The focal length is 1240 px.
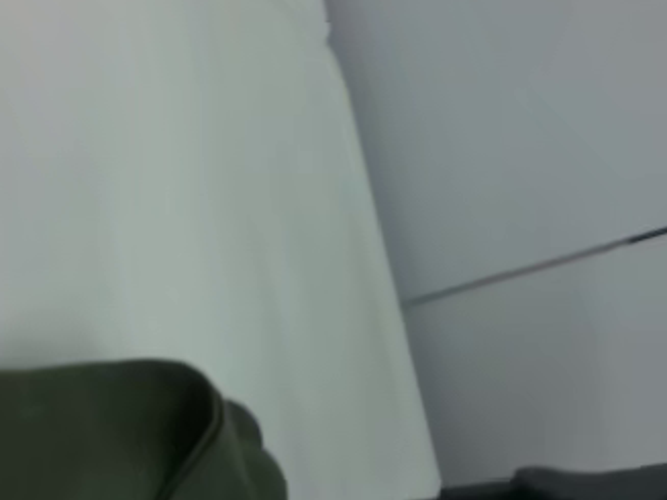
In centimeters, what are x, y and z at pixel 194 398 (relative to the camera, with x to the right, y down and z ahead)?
(-5.0, 5.4, 44.4)

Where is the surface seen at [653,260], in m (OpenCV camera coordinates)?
(0.225, 0.008, 0.904)

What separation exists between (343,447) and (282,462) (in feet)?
0.340

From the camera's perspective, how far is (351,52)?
990 mm

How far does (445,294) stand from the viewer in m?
0.950

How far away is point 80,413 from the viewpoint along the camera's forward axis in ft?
1.317

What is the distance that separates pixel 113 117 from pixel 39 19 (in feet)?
0.189

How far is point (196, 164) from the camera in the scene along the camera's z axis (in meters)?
0.638

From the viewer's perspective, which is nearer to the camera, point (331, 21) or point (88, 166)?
point (88, 166)

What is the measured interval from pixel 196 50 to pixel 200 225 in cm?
11.7

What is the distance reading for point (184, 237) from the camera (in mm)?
598

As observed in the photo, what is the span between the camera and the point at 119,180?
1.796 feet

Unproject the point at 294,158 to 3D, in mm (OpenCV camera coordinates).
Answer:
(-25, -59, 799)

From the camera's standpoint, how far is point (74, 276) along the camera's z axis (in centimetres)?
48.5

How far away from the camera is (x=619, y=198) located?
2.999ft

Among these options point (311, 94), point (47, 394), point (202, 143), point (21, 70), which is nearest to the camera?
point (47, 394)

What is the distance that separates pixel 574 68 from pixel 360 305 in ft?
0.809

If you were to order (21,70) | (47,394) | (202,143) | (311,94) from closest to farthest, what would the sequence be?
(47,394) < (21,70) < (202,143) < (311,94)

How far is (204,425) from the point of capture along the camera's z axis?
17.46 inches

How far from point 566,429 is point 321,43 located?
336mm

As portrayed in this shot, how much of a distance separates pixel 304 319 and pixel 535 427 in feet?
0.887

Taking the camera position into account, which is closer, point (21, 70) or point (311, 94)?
point (21, 70)

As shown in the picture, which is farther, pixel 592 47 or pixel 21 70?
pixel 592 47
